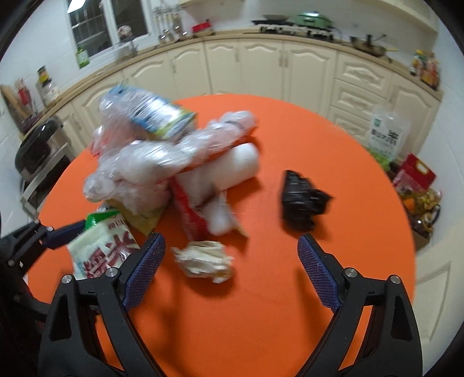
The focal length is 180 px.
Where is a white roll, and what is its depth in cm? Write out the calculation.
Position in the image: (239, 164)
Opposite edges: (227, 151), (242, 181)
Span in pixels = sqrt((242 - 227)**2 + (181 - 151)**2) = 34 px
True span ~ 3.1 cm
Distance = focal length * true span / span in pixels = 180 * 3.1 / 34 = 16.4 cm
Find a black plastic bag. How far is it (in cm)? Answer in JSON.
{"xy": [303, 202], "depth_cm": 12.6}
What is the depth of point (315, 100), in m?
1.13
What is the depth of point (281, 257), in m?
0.12
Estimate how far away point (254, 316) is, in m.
0.10
